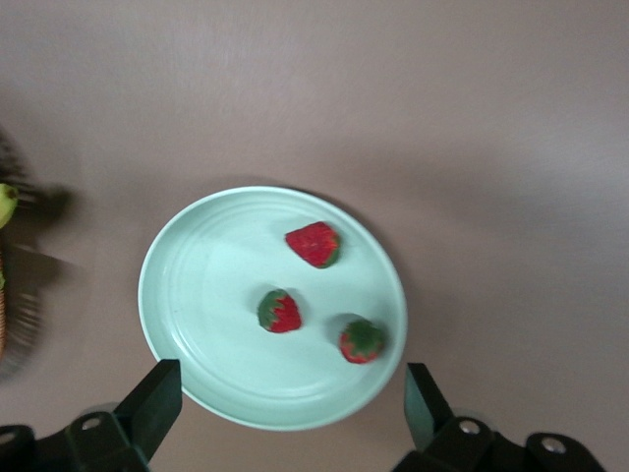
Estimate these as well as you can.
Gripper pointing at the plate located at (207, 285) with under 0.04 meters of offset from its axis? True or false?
false

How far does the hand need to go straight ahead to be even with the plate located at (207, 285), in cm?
~13.8 centimeters

